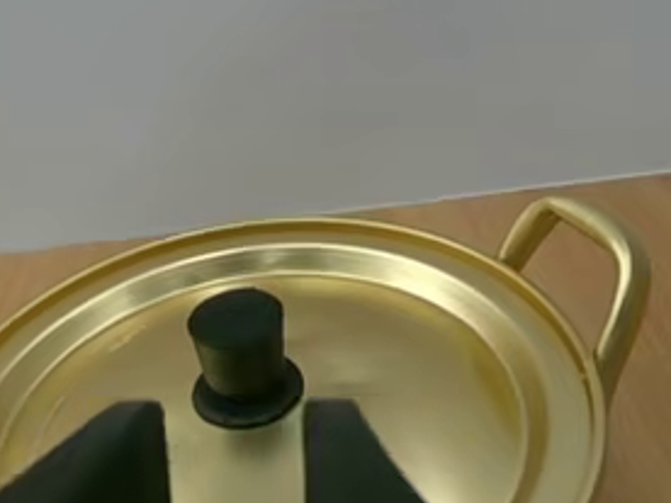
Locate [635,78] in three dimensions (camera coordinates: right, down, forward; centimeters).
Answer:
(13.7, -7.9, 42.7)

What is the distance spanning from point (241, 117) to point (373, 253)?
5.95 inches

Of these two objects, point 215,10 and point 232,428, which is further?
point 215,10

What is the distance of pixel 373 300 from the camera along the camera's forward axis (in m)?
0.28

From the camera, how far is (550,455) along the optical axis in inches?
8.65

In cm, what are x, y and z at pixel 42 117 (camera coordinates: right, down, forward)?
(-12.8, -5.8, 40.9)

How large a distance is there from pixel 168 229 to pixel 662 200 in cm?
22.9

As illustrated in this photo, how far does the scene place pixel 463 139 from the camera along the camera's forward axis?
43.6 centimetres

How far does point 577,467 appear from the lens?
0.21 meters

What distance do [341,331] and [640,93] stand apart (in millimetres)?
238

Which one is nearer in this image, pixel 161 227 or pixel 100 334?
pixel 100 334

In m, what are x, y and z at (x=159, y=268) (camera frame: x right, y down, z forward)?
(-0.054, 0.005, 0.291)

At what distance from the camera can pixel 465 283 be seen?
275 mm

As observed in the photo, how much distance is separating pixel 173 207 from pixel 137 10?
0.316ft

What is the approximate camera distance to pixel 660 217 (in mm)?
419

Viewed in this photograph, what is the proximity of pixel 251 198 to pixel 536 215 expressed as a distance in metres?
0.20

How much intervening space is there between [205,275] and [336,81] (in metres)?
0.15

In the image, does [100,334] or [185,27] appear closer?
[100,334]

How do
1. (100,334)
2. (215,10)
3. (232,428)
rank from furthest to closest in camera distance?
(215,10) > (100,334) > (232,428)

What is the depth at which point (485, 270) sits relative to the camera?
0.914ft

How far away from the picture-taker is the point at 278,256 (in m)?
0.30

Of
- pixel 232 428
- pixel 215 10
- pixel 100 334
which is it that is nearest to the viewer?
pixel 232 428

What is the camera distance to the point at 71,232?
0.44 metres
